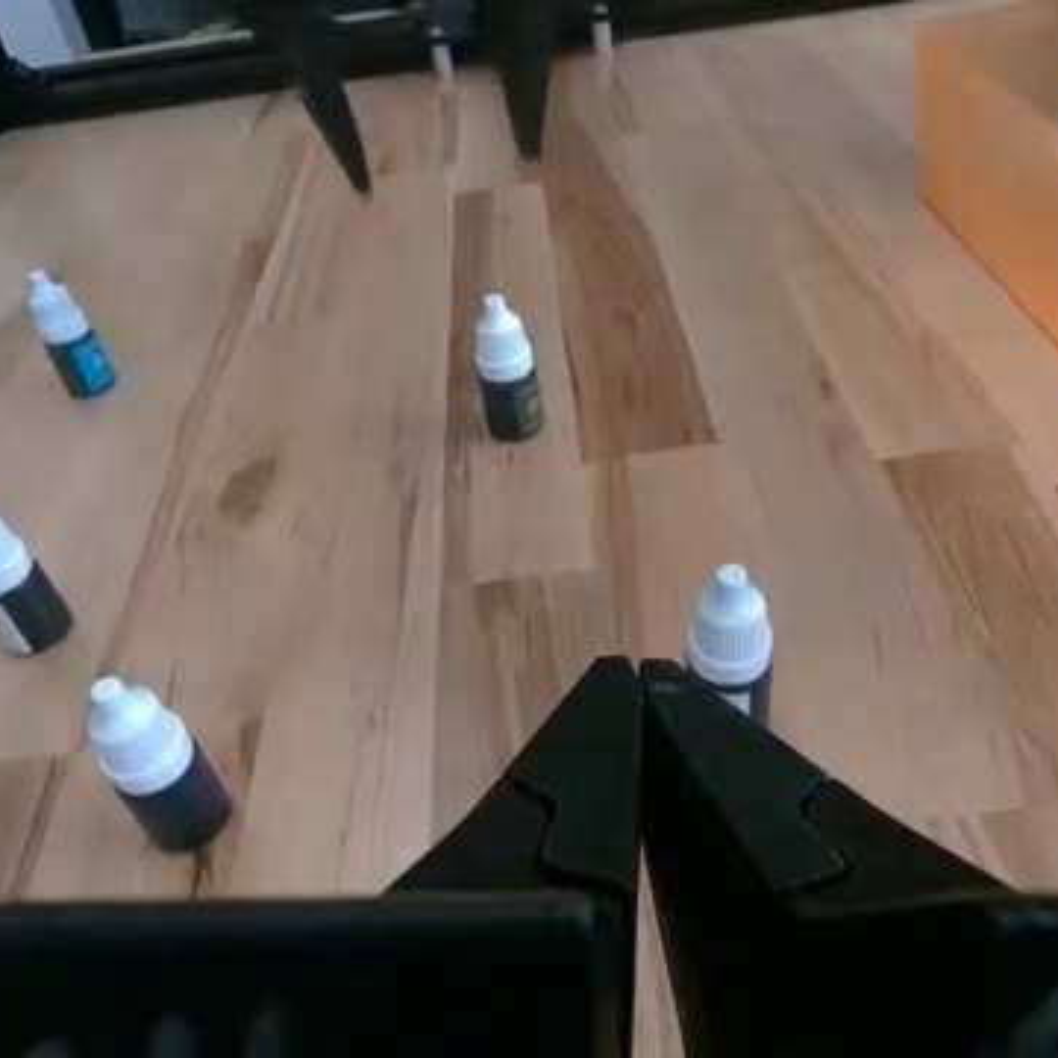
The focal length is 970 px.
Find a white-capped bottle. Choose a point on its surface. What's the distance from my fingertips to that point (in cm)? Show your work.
Where the fingertips would meet: pixel (636, 697), depth ~ 10.9 cm
White-capped bottle: pixel (730, 636), depth ~ 19.6 cm
Ahead = object depth - fingertip depth = 19.6 - 10.9 = 8.7 cm
Right of the fingertips ~ 2.7 cm
Down from the fingertips ~ 0.2 cm
Distance = sqrt(ahead**2 + right**2 + down**2) = sqrt(8.7**2 + 2.7**2 + 0.2**2) = 9.1 cm
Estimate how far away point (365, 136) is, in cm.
55.8
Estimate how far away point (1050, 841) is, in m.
0.193
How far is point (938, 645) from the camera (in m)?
0.233
